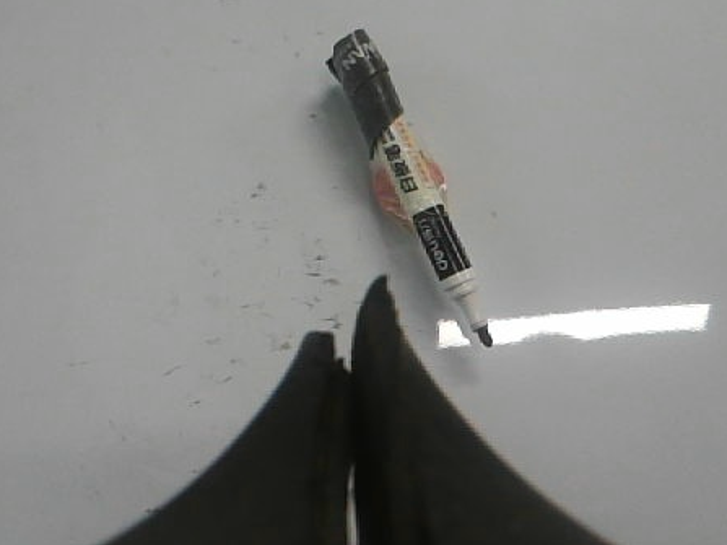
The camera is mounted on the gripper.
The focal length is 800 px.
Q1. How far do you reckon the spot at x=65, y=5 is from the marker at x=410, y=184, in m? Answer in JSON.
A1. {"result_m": 0.18}

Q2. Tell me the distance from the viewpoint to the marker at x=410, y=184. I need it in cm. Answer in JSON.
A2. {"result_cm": 32}

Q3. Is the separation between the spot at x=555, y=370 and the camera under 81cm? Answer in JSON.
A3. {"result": true}

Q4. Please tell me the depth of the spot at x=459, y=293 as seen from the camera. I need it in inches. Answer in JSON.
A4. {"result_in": 12}

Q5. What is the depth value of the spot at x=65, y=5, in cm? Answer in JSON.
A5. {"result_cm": 36}

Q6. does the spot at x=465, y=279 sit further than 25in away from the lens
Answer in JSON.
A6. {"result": false}

